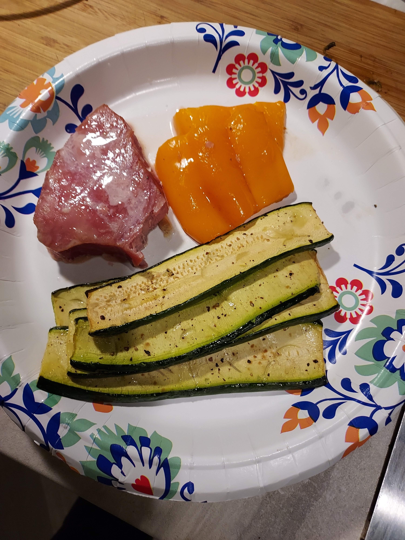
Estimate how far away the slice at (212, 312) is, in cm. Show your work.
Edges: (70, 359), (319, 283)
Actual size ~ 13.1 cm
Size in pixels = sqrt((319 - 70)**2 + (359 - 283)**2) = 260 px
Focal length ~ 370 px
Distance = focal length * actual size / size in pixels = 370 * 13.1 / 260 = 18.6 cm
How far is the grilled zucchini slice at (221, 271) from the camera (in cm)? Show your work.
Edges: (88, 321), (320, 218)
Actual size ~ 12.9 cm
Size in pixels = sqrt((320 - 88)**2 + (321 - 218)**2) = 254 px
Distance = focal length * actual size / size in pixels = 370 * 12.9 / 254 = 18.8 cm
